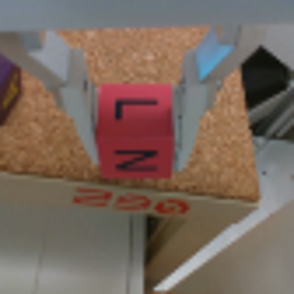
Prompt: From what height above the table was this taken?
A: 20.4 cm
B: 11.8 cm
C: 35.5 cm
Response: A: 20.4 cm

